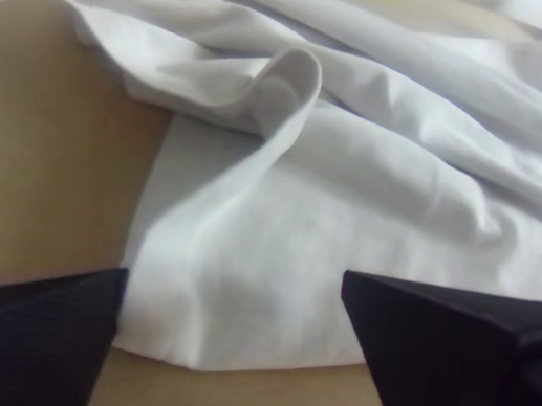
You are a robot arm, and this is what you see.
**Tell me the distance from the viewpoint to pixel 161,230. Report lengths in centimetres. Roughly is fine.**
13 centimetres

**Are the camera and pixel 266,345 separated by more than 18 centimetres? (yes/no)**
No

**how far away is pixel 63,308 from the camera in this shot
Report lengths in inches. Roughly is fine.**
3 inches

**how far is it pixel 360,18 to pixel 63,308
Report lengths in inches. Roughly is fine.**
9 inches

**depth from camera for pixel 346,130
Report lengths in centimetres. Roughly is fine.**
17 centimetres

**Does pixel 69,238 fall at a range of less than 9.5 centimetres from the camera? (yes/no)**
No

